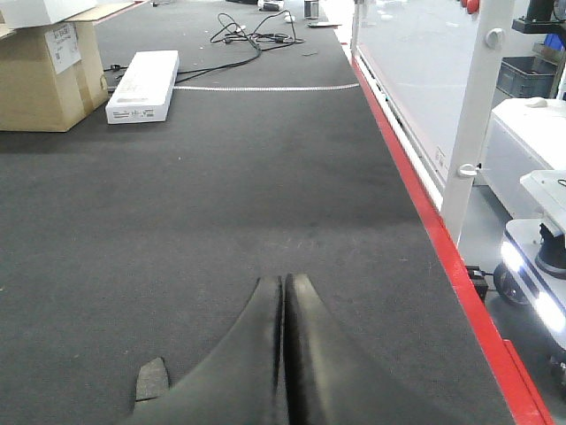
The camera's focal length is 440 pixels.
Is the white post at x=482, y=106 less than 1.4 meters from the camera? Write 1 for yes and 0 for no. 1
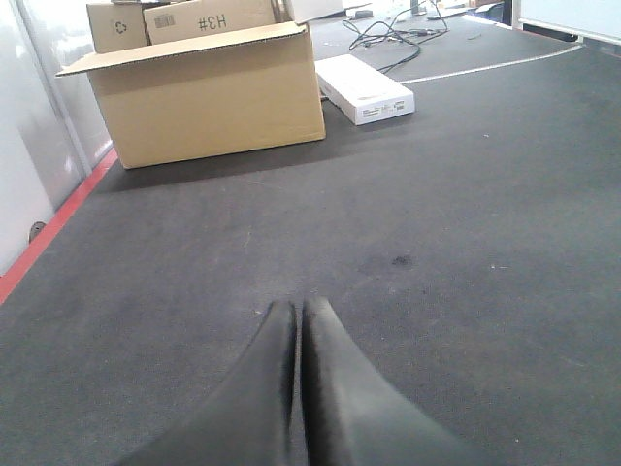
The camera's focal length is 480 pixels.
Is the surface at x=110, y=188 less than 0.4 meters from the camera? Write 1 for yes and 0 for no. 0
